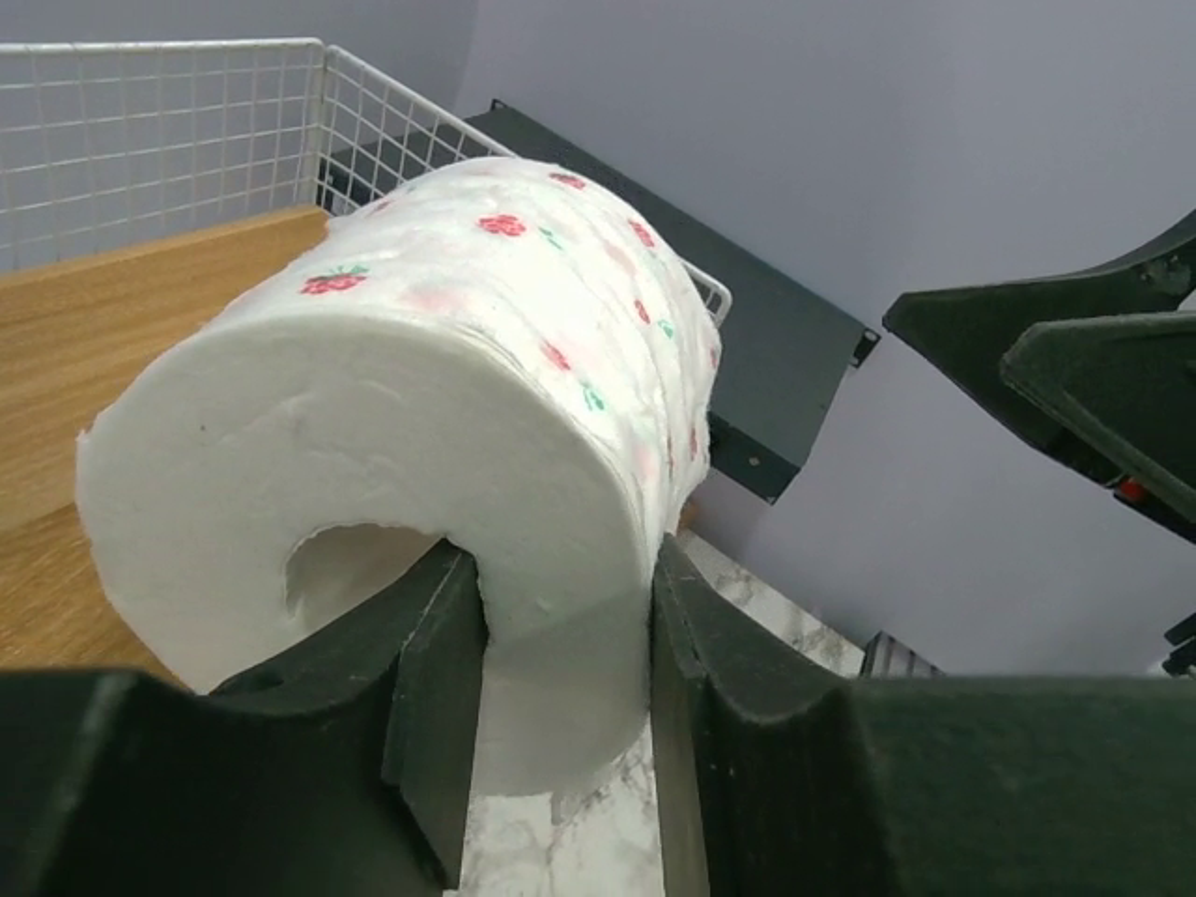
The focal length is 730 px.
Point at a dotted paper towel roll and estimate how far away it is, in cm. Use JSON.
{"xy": [479, 369], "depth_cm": 10.6}
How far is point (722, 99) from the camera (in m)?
0.704
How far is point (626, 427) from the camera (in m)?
0.124
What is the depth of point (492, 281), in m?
0.123
